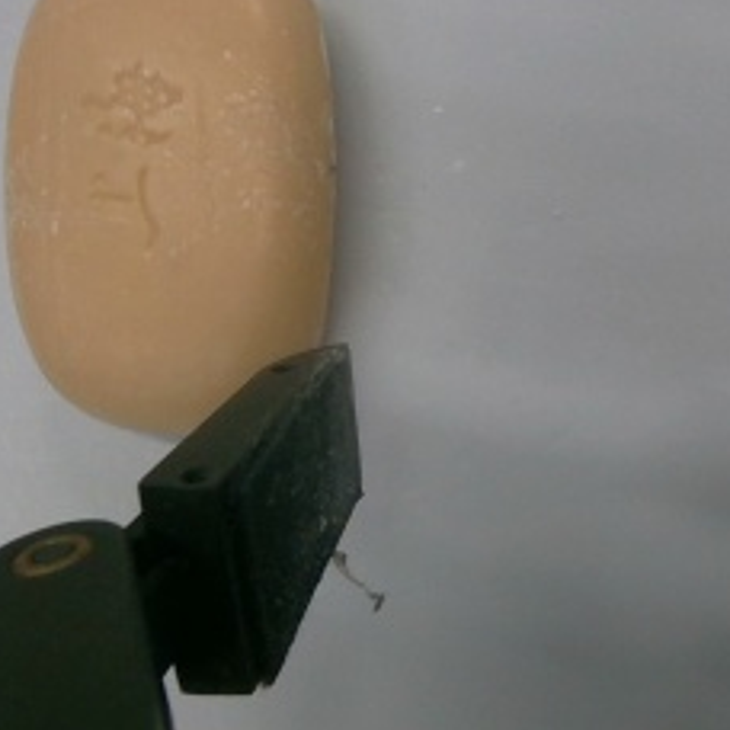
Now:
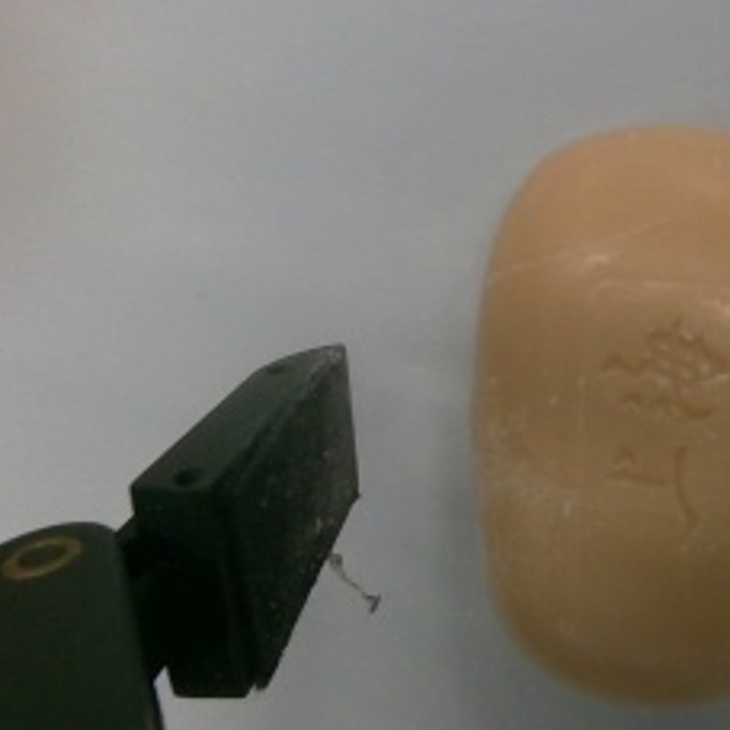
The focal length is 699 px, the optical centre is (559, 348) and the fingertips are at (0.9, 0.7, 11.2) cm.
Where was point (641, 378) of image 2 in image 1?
[110, 111]
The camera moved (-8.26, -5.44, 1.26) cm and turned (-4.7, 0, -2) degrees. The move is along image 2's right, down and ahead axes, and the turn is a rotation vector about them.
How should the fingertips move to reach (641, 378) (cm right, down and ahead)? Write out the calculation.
Match in image 1: (110, 111)
Lens distortion: small
Corrected for the turn = (110, 111) rotated by (4.7, 0, 2) degrees = (105, 29)
Parallax in x = 105 − 641 = -536 px
Pixels from centre = 105 − 559 = -454 px
Depth = (focal length × move right − pixels from centre × move ahead) / parallax = (699 × (-8.26) − (-454) × 1.26) / (-536) = (-5773.74 − (-572.04)) / (-536) = -5201.7 / (-536) = 9.7 cm
Right of the camera = (x − centre x) × depth / focal length = (641 − 559) × 9.7 / 699 = 1.1 cm
Down from the camera = (y − centre y) × depth / focal length = (378 − 348) × 9.7 / 699 = 0.4 cm
Offset = (right, down, depth) − fingertips = (1.1, 0.4, 9.7) − (0.9, 0.7, 11.2) = (0.2, -0.3, -1.5) cm
Is that point where the fingertips would close? yes
